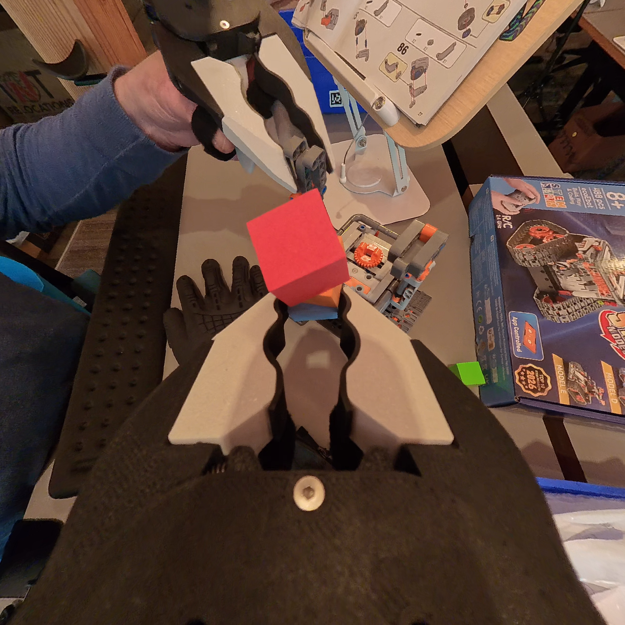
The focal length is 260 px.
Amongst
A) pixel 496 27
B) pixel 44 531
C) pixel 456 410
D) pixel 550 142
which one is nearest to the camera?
pixel 456 410

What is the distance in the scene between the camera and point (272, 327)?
0.326 ft

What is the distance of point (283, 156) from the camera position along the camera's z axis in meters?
0.181

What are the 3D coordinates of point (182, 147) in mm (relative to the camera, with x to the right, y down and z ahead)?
(-144, -182, 290)

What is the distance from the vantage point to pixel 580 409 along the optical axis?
0.244 meters

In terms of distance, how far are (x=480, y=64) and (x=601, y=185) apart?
285 mm

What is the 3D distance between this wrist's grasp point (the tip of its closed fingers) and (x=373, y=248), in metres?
0.142

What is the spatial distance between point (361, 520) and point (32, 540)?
0.430 meters

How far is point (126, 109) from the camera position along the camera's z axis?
254 mm

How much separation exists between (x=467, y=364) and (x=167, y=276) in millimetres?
430

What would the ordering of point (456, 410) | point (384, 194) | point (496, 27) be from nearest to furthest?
point (456, 410)
point (496, 27)
point (384, 194)

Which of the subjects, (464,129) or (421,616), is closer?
(421,616)

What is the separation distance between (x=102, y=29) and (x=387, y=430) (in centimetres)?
99.1

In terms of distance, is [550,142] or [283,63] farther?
[550,142]

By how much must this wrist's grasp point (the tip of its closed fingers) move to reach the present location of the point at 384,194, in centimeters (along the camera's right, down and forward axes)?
(12.3, -18.7, 29.8)

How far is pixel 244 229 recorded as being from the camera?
0.445 metres

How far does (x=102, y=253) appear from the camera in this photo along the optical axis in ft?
6.142

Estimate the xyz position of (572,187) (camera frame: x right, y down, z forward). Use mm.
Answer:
(354, -171, 358)

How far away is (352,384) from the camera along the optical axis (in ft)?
0.251

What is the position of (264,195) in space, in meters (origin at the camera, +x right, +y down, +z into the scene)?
(-0.088, -0.213, 0.477)

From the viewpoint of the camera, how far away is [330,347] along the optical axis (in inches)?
13.63

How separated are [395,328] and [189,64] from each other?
0.701ft

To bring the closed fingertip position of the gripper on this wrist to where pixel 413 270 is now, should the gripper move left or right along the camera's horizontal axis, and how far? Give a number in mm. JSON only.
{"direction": "right", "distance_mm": 63}

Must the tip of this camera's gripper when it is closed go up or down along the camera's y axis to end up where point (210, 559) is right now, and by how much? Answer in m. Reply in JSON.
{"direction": "down", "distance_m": 0.054}

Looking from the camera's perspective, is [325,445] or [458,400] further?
[325,445]

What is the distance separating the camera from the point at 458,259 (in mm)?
390

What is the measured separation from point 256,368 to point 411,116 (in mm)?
296
